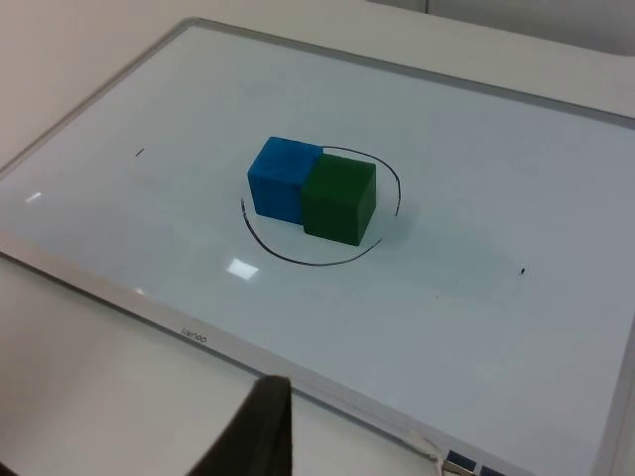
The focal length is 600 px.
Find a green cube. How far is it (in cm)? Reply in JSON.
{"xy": [338, 193], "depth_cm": 46.1}
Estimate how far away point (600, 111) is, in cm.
58.9
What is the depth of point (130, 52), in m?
0.723
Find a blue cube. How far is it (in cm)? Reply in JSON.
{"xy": [279, 173], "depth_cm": 48.3}
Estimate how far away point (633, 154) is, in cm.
54.9
